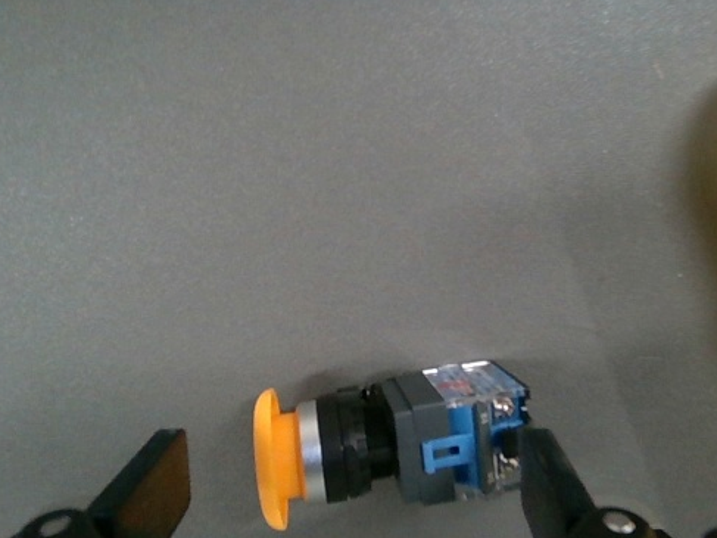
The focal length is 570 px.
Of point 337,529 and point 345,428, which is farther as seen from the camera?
point 337,529

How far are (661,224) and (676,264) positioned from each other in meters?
0.015

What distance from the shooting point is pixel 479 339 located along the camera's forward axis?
195mm

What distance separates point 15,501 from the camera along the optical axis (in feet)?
0.648

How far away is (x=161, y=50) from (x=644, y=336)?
0.620 ft

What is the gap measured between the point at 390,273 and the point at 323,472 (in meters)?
0.066

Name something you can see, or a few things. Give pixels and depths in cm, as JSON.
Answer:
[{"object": "yellow-capped button", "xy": [392, 450], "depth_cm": 16.9}]

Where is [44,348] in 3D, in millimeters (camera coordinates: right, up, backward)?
(-104, -26, -193)

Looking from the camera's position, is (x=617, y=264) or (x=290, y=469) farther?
(x=617, y=264)

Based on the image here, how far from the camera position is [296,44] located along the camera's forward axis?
18.5 centimetres

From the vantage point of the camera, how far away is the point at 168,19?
0.605ft

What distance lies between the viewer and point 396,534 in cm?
20.0

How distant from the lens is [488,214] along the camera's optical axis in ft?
0.625

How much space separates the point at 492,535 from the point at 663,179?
137 mm

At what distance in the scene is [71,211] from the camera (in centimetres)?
18.9

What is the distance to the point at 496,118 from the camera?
188mm

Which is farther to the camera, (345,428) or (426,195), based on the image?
(426,195)

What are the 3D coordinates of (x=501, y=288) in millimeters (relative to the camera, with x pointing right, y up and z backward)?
(49, -6, -193)
